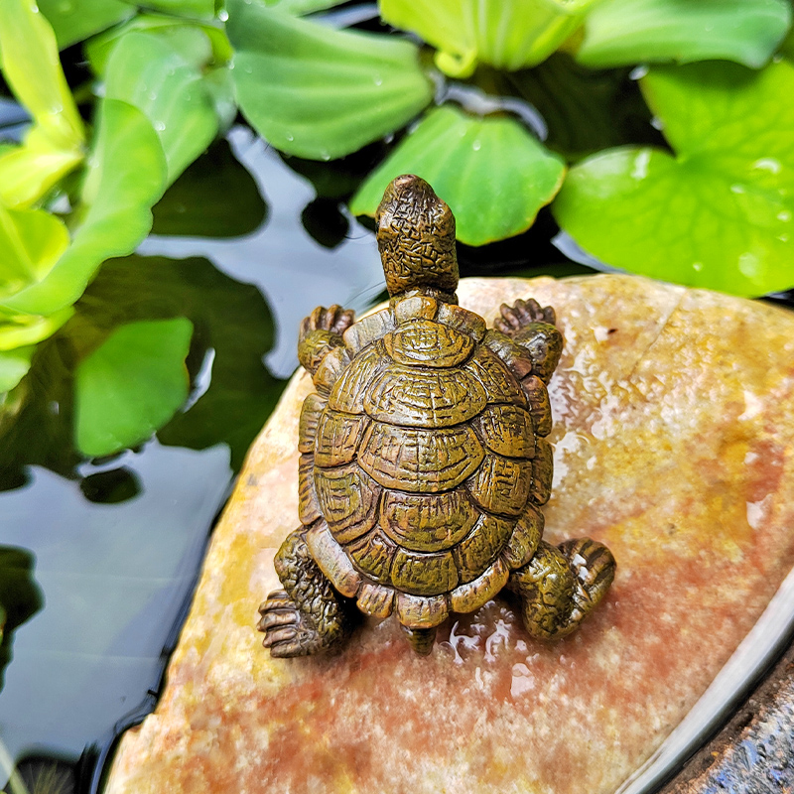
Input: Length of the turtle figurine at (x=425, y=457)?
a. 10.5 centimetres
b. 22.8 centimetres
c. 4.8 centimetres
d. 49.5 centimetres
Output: a
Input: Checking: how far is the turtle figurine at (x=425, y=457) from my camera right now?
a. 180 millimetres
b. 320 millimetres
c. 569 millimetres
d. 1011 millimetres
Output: a
